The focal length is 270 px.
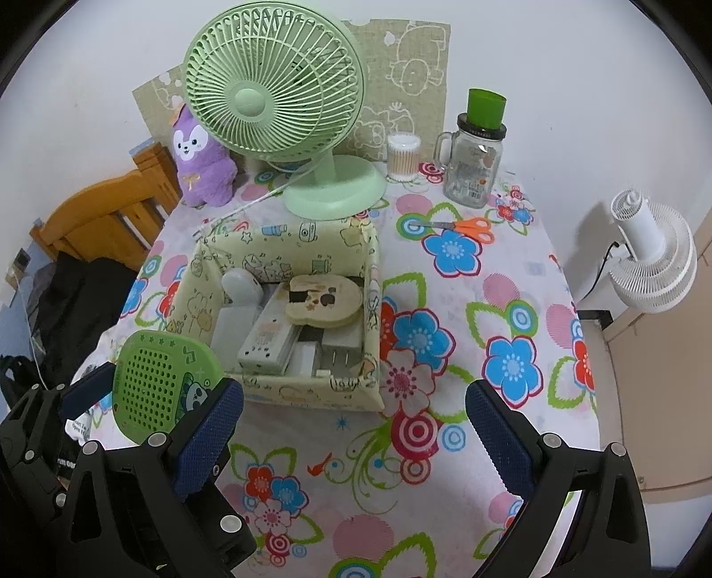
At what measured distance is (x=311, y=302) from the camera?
0.267 meters

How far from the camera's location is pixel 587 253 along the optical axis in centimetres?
61.4

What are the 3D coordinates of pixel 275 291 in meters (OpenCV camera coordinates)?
(-0.090, -0.015, 0.306)

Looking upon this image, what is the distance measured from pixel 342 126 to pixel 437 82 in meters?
0.246

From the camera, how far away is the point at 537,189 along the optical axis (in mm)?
481

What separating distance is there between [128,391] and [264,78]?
0.276m

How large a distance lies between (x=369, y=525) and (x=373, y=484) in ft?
0.145

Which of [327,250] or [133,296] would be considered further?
[133,296]

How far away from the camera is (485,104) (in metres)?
0.248

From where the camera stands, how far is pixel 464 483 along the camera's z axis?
209mm

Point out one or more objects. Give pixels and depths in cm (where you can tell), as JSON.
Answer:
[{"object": "white fan", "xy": [652, 258]}, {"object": "tan wooden board", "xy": [323, 303], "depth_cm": 26.7}, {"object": "white power strip", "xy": [267, 336], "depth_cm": 24.7}]

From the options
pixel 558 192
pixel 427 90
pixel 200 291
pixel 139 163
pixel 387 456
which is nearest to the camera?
pixel 387 456

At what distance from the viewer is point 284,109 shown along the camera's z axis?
0.698 ft

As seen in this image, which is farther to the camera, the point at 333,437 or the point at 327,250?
the point at 327,250

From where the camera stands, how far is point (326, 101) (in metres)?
0.209

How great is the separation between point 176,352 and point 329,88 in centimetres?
25.0

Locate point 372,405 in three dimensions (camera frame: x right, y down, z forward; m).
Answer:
(0.015, 0.082, 0.213)

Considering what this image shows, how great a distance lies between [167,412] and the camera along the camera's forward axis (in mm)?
117
